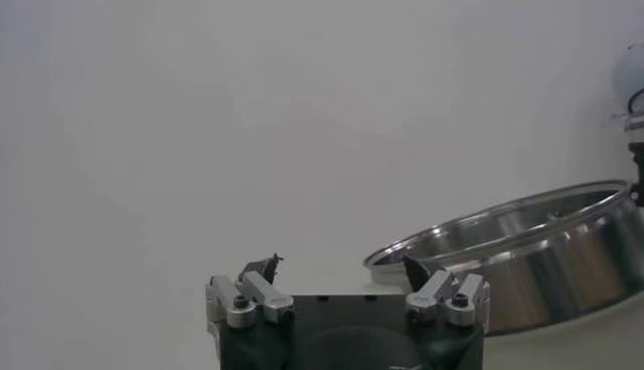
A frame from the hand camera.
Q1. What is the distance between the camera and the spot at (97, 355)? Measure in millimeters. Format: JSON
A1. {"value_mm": 587}

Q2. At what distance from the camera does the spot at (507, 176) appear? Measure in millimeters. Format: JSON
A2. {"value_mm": 751}

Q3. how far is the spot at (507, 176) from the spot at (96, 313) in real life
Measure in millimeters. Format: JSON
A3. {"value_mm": 883}

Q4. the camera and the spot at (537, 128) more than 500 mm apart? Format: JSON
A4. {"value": true}

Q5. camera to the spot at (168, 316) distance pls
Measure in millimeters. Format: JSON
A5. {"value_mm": 609}

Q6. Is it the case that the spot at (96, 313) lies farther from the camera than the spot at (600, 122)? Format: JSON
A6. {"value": false}

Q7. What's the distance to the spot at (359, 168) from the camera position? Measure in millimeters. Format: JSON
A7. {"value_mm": 702}

